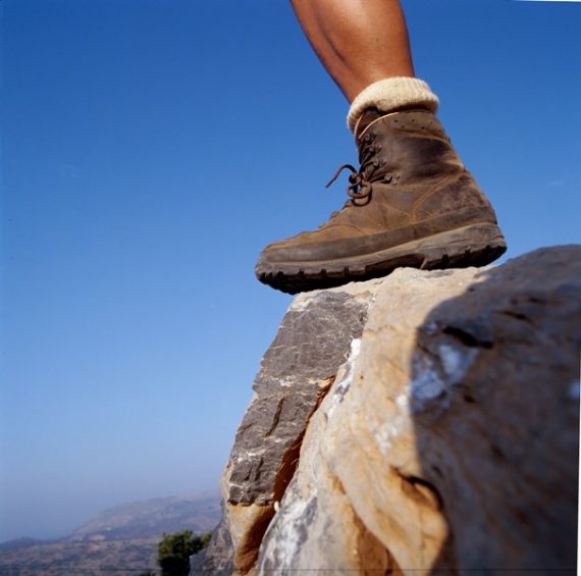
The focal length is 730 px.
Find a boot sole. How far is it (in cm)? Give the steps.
Pixel: (388, 260)
Edge pixels: (260, 280), (503, 240)
Size in pixels = √((503 - 260)² + (280 - 240)²) = 246 px
True size ≈ 30.2 cm
Distance from the camera = focal length × true size / size in pixels = 730 × 30.2 / 246 = 89.6 cm
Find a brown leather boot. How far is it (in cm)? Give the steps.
Pixel: (392, 212)
Edge pixels: (262, 281), (466, 171)
Size in pixels = √((466 - 262)² + (281 - 171)²) = 232 px
True size ≈ 29.1 cm
Distance from the camera = focal length × true size / size in pixels = 730 × 29.1 / 232 = 91.6 cm
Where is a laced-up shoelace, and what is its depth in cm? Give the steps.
Pixel: (359, 177)
Edge pixels: (334, 213), (374, 135)
Size in pixels = √((374 - 334)² + (213 - 135)²) = 88 px
True size ≈ 11.5 cm
Distance from the camera = focal length × true size / size in pixels = 730 × 11.5 / 88 = 95.4 cm
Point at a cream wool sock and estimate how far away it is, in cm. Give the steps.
Pixel: (392, 97)
Edge pixels: (351, 105), (430, 90)
Size in pixels = √((430 - 351)² + (105 - 90)²) = 80 px
True size ≈ 10.1 cm
Distance from the camera = focal length × true size / size in pixels = 730 × 10.1 / 80 = 92.2 cm
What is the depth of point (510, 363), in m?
0.535
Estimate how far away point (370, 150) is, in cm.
94.6
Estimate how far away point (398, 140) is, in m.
0.921
